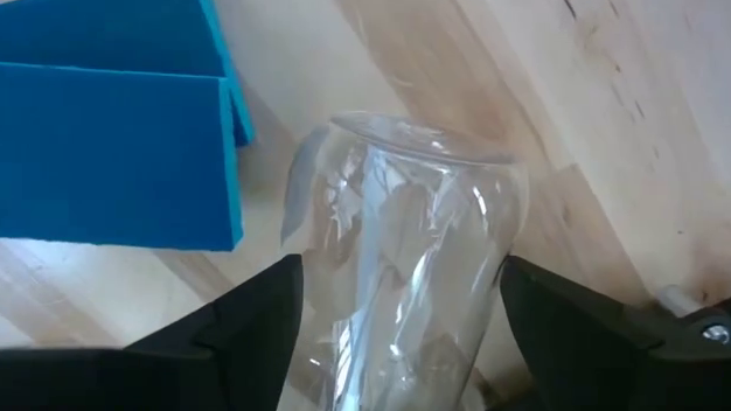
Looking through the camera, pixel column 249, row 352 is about 0.070 meters away.
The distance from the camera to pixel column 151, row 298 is 0.173 meters.
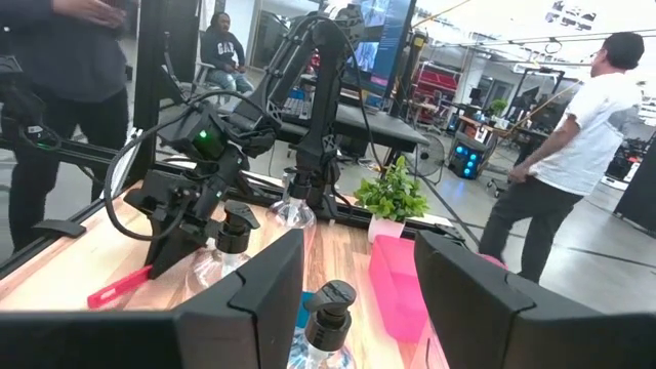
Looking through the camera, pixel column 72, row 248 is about 0.459 meters away.
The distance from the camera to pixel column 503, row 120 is 4.617 meters.
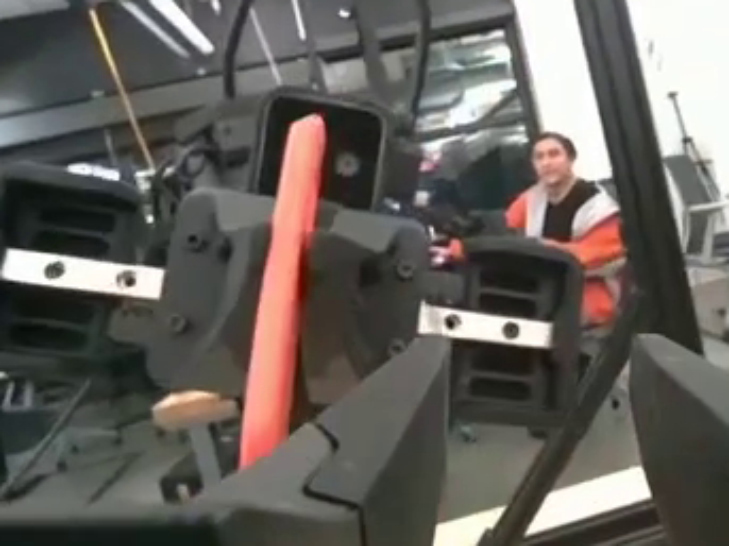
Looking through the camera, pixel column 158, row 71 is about 4.534 meters away.
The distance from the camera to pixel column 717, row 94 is 3.672 meters.
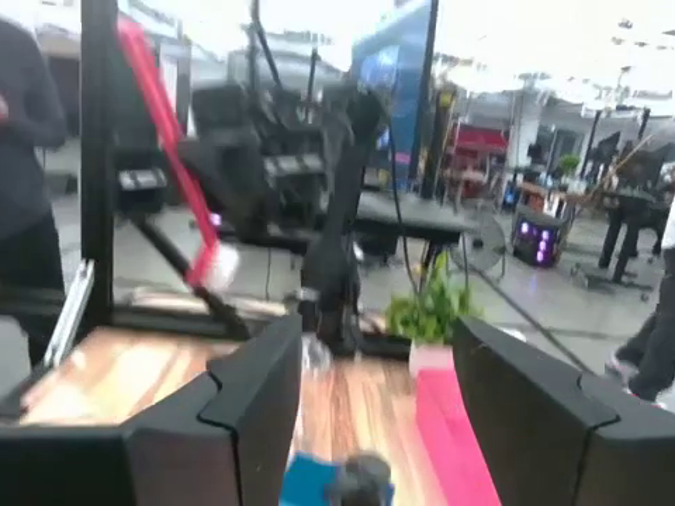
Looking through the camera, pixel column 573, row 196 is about 4.701 meters away.
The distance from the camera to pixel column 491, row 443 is 0.087 meters.
